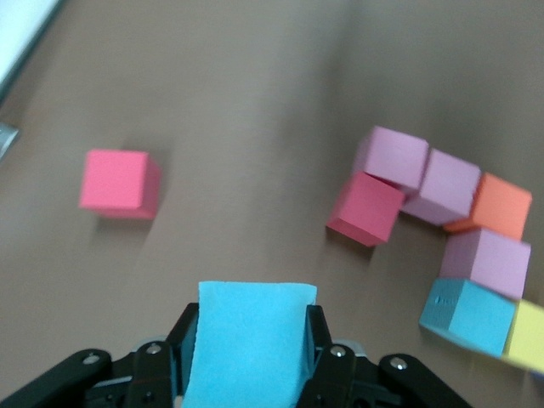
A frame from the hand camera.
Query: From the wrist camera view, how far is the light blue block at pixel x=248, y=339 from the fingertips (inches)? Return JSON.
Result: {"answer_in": 1}
